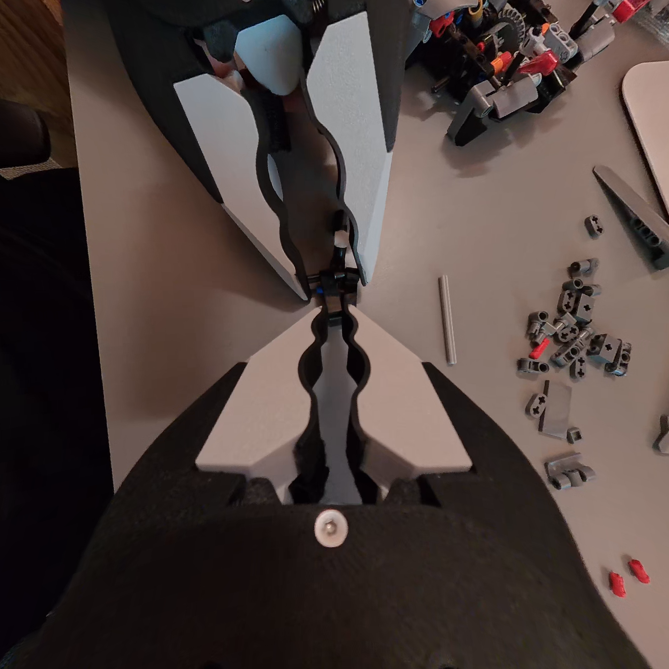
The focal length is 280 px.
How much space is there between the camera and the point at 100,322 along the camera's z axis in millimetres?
154

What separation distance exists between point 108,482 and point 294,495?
0.12 meters

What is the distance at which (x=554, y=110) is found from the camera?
0.690 ft

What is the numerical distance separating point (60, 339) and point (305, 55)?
0.21 metres

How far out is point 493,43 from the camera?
18.3cm

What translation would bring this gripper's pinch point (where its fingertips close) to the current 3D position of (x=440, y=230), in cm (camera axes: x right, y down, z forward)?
(7.0, -5.4, 3.3)

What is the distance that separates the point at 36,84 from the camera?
1.431ft

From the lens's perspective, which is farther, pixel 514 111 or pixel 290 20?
pixel 514 111

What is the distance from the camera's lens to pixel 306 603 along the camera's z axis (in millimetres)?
41

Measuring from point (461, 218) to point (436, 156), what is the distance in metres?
0.05

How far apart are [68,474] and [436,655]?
20.7 centimetres

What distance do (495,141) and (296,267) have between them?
17.9 centimetres

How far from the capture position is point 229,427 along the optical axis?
0.07 meters

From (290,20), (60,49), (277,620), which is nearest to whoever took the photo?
(277,620)

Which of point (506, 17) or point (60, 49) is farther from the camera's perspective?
point (60, 49)

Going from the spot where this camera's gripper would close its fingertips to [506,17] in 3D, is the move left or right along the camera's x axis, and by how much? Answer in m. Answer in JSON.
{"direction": "right", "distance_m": 0.112}

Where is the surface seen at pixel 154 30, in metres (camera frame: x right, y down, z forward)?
(-0.059, -0.099, 0.091)

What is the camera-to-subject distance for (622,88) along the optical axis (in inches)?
8.50

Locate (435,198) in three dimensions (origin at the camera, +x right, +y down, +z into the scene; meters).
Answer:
(0.068, -0.092, 0.189)

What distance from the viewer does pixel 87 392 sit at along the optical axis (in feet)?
0.57

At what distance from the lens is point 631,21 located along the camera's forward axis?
233 mm

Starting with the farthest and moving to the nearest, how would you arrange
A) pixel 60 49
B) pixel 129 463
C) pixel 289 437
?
pixel 60 49 → pixel 129 463 → pixel 289 437

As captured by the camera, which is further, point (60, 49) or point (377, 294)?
point (60, 49)

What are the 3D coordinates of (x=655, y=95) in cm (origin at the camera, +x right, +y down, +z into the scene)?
(24.9, -18.5, 21.8)

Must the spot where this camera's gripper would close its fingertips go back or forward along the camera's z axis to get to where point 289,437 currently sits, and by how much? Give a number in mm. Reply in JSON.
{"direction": "back", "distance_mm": 83}

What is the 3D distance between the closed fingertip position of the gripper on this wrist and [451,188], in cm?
12.2

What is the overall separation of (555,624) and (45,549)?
22.6cm
